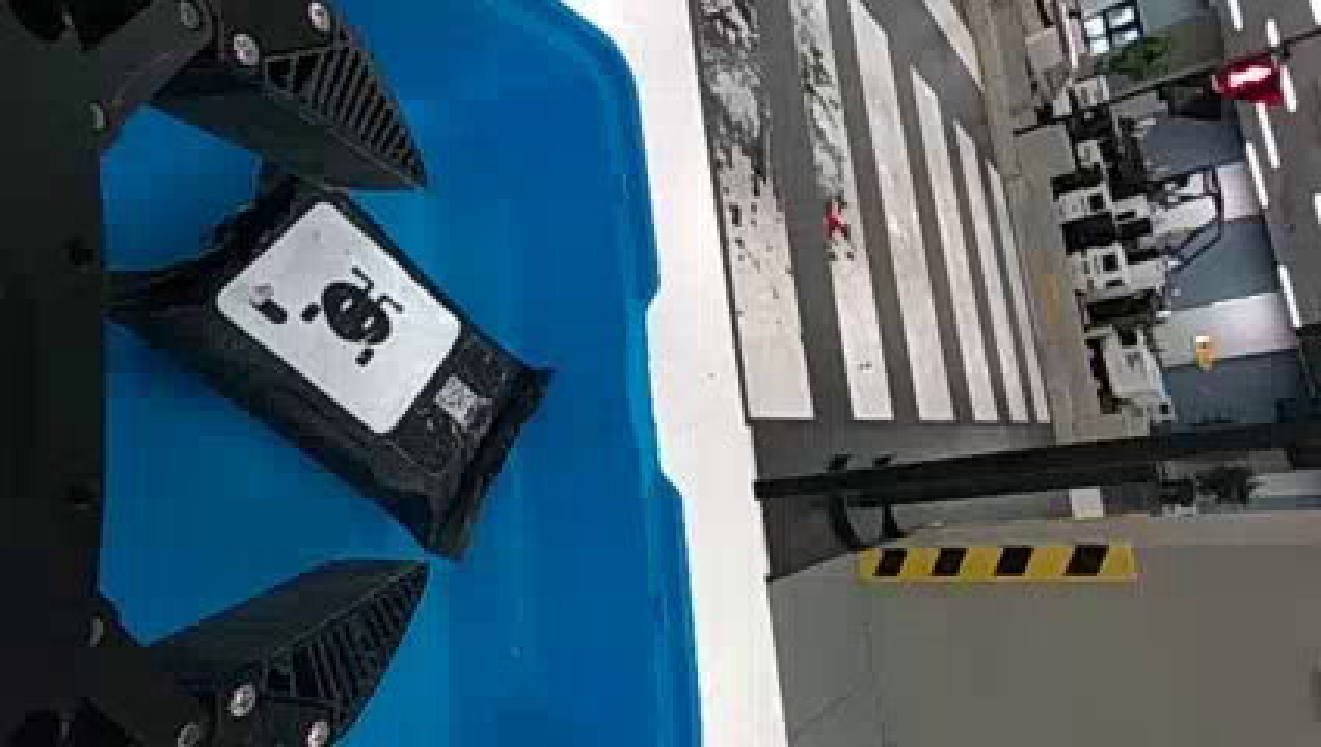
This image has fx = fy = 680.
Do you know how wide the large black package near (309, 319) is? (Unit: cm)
7.0 cm

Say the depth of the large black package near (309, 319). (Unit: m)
0.213 m

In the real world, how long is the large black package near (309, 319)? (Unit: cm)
12.0 cm

